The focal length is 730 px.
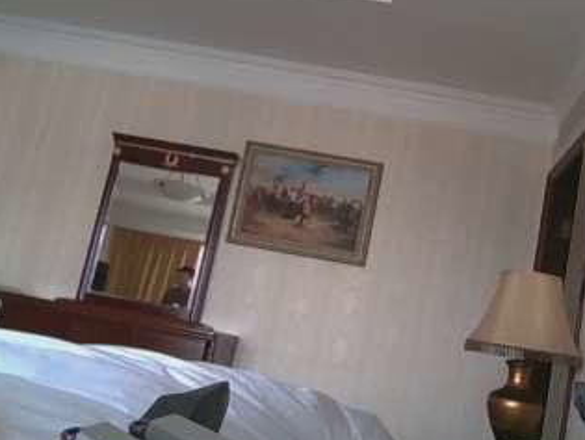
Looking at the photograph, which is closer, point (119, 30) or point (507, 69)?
point (507, 69)

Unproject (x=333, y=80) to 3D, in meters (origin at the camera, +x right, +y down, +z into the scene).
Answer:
(0.244, -0.804, 4.227)

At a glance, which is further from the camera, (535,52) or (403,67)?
(403,67)

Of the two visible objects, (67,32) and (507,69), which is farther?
(67,32)

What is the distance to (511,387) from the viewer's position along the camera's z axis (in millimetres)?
2560

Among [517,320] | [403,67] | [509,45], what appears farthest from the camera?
[403,67]

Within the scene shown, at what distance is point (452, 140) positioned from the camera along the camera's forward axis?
4.071 meters

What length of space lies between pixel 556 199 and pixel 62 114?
112.21 inches

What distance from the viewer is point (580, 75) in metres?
3.408

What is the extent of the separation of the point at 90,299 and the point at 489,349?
2361mm

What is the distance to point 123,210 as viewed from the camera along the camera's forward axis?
4209 millimetres

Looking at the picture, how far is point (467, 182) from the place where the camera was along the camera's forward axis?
13.165 feet

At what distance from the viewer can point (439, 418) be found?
3.793 meters

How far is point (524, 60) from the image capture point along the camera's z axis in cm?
353.1

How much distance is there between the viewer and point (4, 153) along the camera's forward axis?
4407 mm

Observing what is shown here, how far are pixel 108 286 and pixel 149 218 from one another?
0.438 metres

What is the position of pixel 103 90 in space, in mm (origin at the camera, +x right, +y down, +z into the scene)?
(-1093, -759, 4405)

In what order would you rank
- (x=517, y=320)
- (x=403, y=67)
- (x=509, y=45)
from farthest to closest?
(x=403, y=67)
(x=509, y=45)
(x=517, y=320)

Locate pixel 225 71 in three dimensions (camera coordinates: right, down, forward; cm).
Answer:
(-37.8, -86.4, 432.3)

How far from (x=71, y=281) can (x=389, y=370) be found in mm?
1832

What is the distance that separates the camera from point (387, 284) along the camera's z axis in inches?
156.17

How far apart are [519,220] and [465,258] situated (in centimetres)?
37.2

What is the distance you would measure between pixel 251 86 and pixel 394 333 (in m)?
1.638
